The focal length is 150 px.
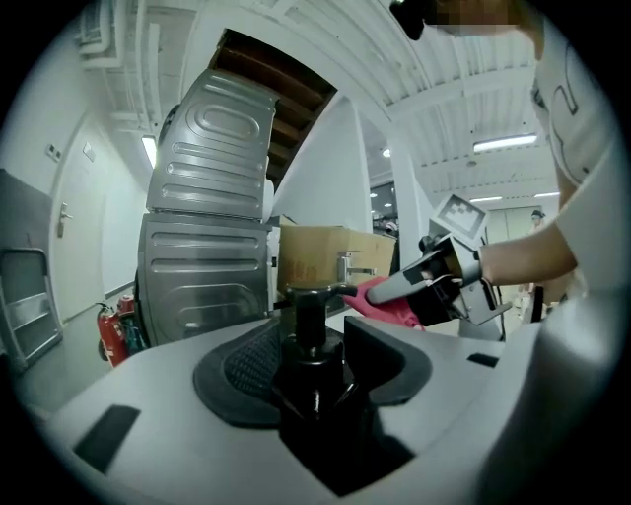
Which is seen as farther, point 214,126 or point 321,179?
point 321,179

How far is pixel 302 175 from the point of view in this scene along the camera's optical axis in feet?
5.965

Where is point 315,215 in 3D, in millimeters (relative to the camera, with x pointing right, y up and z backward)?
(22, 361, -1616)

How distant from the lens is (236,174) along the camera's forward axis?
0.559 meters

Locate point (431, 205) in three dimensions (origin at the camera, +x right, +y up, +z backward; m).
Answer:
(3.378, 1.213, -3.500)

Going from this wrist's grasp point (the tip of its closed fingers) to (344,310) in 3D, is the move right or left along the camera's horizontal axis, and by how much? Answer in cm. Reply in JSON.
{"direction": "right", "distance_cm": 8.8}

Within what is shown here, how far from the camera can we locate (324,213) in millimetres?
1499

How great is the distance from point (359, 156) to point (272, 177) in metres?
1.260

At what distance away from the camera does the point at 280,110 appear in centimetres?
125.3

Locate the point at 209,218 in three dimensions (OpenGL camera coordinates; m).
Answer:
(-0.394, 0.113, -0.495)

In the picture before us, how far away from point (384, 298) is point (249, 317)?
60.0 cm

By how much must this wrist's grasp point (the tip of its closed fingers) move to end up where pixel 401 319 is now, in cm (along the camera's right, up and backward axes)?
(10.6, -3.8, -5.3)

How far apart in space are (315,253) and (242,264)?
32.7 cm

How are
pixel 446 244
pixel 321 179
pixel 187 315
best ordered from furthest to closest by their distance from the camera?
pixel 321 179 > pixel 187 315 > pixel 446 244

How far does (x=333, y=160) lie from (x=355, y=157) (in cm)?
27.3

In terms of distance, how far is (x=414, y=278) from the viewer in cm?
15.3

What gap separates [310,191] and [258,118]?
3.635ft

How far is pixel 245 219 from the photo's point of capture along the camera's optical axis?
0.591m

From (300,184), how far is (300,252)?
137.9cm

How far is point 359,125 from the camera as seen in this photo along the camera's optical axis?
1.207m

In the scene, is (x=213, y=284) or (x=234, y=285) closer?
(x=213, y=284)

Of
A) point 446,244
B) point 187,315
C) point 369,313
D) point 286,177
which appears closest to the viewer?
point 446,244

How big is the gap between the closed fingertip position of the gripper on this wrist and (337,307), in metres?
0.360

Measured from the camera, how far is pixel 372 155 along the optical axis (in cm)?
281.4

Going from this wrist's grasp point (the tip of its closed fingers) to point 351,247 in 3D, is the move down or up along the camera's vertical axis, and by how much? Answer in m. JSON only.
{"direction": "up", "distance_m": 0.058}

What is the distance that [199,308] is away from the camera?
0.456 meters

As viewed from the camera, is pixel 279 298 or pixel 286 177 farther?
pixel 286 177
